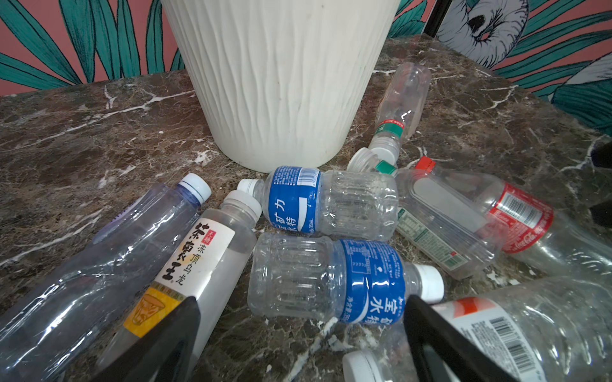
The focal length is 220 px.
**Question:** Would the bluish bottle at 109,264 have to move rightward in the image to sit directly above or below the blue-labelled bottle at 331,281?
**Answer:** yes

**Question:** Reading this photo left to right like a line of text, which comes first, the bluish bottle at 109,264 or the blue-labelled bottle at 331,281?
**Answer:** the bluish bottle

